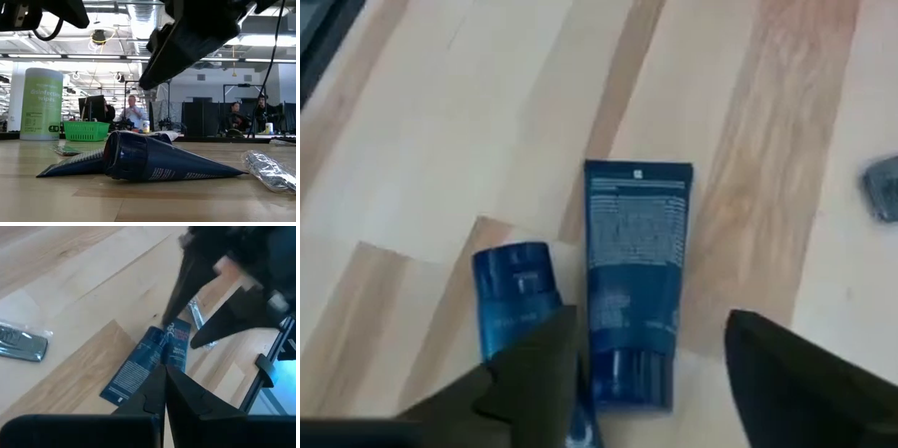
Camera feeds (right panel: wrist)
**Question:** How far ahead, along the approach direction, is the shorter blue tube @ column 525, row 293 from the gripper fingers? (in inches) Return JSON.
**Answer:** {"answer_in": 1.9}

**Question:** How far must I translate sideways so my jaws align with the shorter blue tube @ column 525, row 293? (in inches) Return JSON. Count right as positive.
**Answer:** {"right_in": -1.5}

